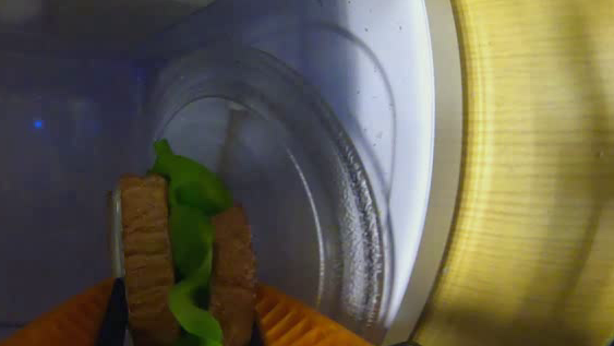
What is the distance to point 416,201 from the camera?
124mm

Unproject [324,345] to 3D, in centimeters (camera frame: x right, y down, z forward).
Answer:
(1.0, 5.5, 9.0)

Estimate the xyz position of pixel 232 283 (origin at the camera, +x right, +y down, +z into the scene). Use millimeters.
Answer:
(-21, 40, 105)

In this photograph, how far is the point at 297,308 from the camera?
11.2 centimetres

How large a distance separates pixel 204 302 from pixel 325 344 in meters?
0.041

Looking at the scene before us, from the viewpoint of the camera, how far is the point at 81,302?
0.091 meters

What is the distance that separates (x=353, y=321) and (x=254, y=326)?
5.7cm

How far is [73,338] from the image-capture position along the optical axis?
0.228 feet

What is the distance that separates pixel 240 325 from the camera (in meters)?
0.098

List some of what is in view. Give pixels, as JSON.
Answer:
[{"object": "sandwich", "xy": [185, 270]}]

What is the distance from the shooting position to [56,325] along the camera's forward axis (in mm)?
73

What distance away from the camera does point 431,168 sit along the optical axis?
12.2 centimetres

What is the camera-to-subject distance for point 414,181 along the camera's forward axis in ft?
0.408

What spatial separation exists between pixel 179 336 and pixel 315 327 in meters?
0.041

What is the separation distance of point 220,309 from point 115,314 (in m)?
0.033
